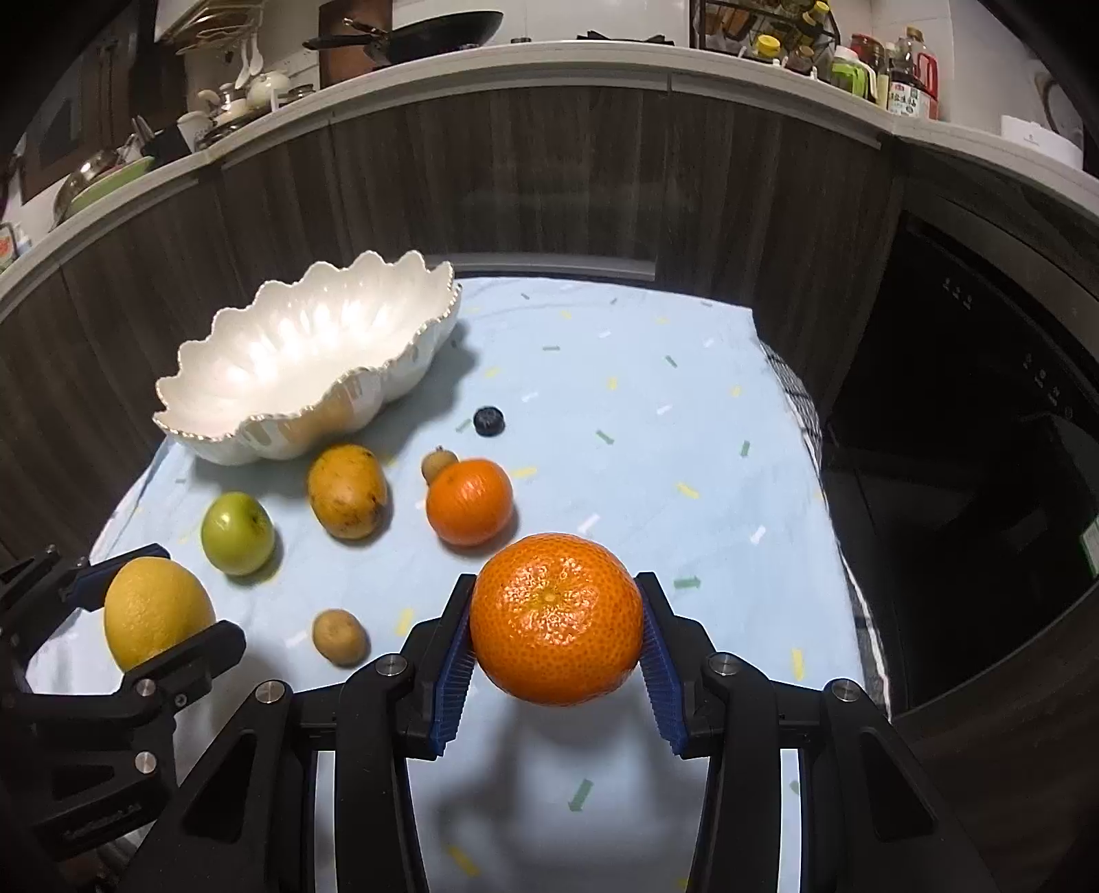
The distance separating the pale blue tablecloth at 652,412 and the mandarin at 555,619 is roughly 22.8 cm.
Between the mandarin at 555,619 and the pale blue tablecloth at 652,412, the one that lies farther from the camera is the pale blue tablecloth.
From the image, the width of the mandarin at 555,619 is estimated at 4.2 cm.
